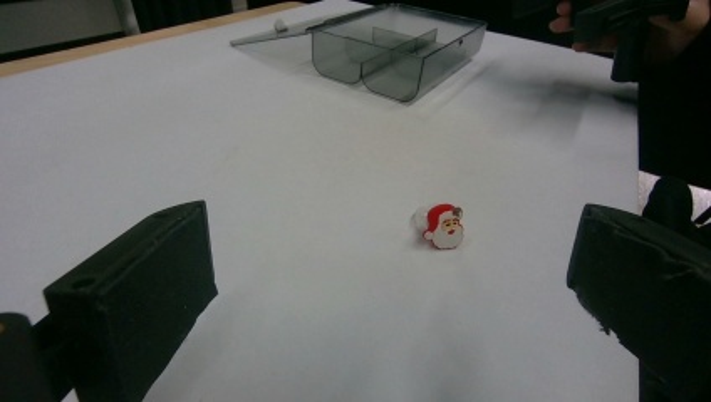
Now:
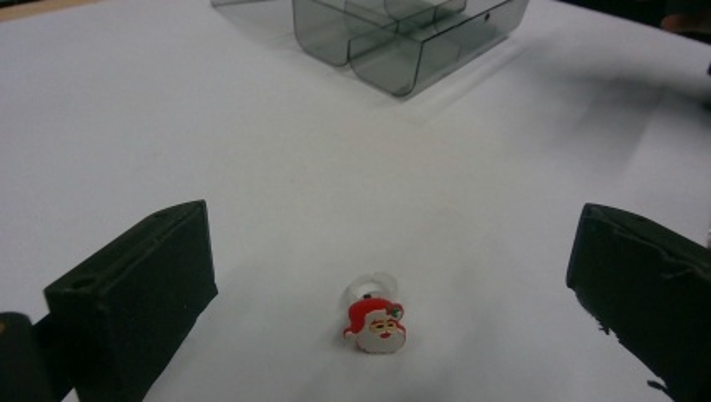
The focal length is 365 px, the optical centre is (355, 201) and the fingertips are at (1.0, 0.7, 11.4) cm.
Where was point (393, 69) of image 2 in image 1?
[398, 81]
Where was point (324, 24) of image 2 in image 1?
[333, 54]
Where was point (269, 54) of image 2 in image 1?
[292, 78]
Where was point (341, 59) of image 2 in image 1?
[354, 78]
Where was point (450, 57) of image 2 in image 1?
[437, 73]
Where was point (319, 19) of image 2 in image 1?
[331, 49]
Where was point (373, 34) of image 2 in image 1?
[374, 59]
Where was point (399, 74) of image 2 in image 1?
[402, 86]
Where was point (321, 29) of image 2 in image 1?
[331, 58]
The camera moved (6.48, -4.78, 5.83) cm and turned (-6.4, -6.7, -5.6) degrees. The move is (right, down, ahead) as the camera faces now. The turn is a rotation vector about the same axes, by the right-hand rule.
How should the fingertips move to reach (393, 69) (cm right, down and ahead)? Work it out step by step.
In image 1: (398, 81)
Lens distortion: small
Corrected for the turn = (398, 81) rotated by (6.4, 6.7, 5.6) degrees = (460, 38)
Parallax in x = 460 - 393 = 67 px
Pixels from centre = 460 - 355 = 105 px
Depth = (focal length * move right - pixels from centre * move ahead) / parallax = (365 * 6.48 - 105 * 5.83) / 67 = (2365.2 - 612.15) / 67 = 1753.05 / 67 = 26.2 cm
Right of the camera = (x - centre x) * depth / focal length = (393 - 355) * 26.2 / 365 = 2.7 cm
Down from the camera = (y - centre y) * depth / focal length = (69 - 201) * 26.2 / 365 = -9.5 cm
From the fingertips = (right, down, depth) - fingertips = (2.7, -9.5, 26.2) - (1.0, 0.7, 11.4) = (1.7, -10.2, 14.8) cm
Between the fingers? no
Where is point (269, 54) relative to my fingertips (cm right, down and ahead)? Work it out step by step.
In image 1: (292, 78)
Lens distortion: small
Corrected for the turn = (292, 78) rotated by (6.4, 6.7, 5.6) degrees = (348, 29)
Parallax in x = 348 - 269 = 79 px
Pixels from centre = 348 - 355 = -7 px
Depth = (focal length * move right - pixels from centre * move ahead) / parallax = (365 * 6.48 - (-7) * 5.83) / 79 = (2365.2 - (-40.81)) / 79 = 2406.01 / 79 = 30.5 cm
Right of the camera ~ -7.3 cm
Down from the camera ~ -12.4 cm
From the fingertips = (right, down, depth) - fingertips = (-7.3, -12.4, 30.5) - (1.0, 0.7, 11.4) = (-8.3, -13.1, 19.1) cm
Between the fingers? no
